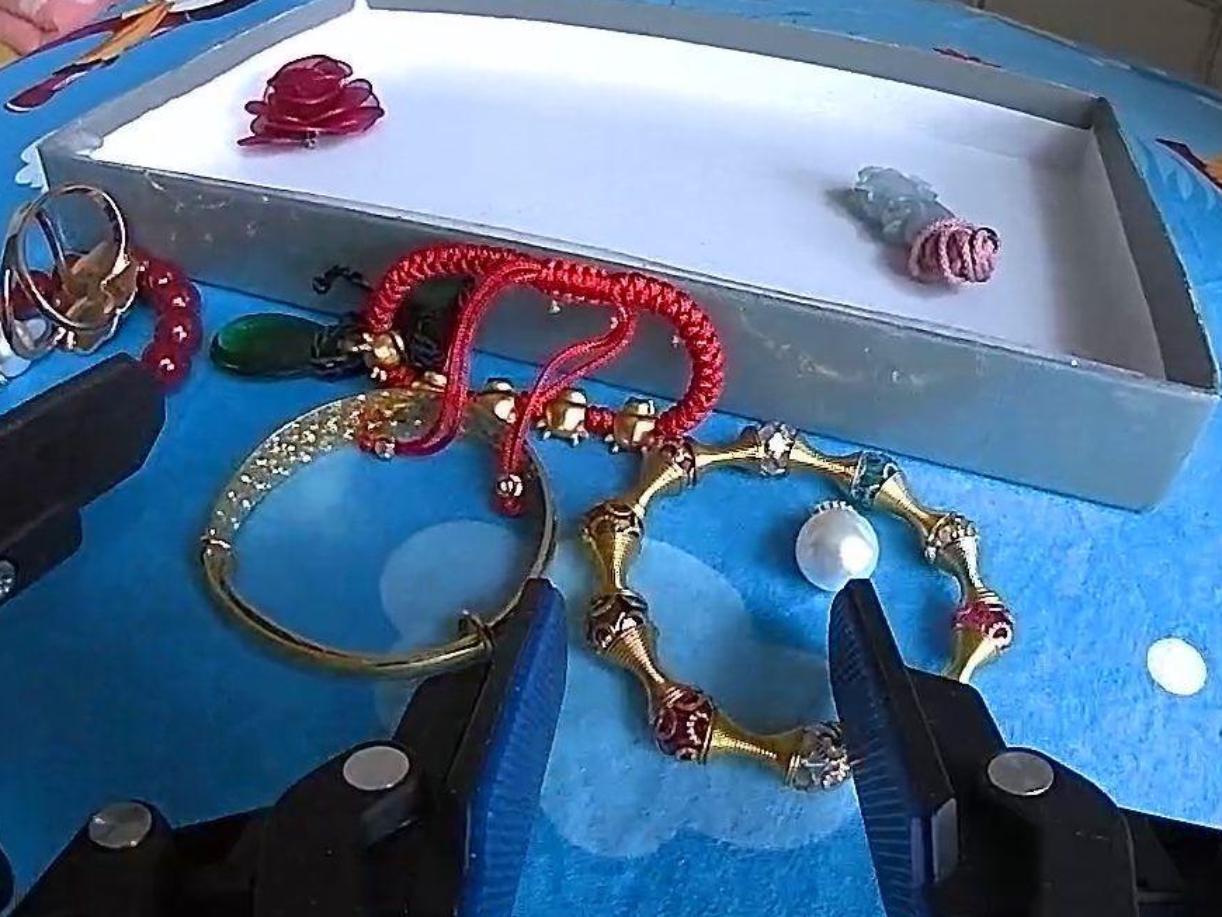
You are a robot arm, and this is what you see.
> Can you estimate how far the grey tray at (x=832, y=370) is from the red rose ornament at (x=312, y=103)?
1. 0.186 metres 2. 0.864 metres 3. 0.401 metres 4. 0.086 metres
1
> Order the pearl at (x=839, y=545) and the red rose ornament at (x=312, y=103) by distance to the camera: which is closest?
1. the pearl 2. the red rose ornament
1
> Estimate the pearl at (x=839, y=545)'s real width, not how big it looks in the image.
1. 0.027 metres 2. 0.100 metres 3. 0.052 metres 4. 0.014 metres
4
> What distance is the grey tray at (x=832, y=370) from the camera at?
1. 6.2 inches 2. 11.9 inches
1
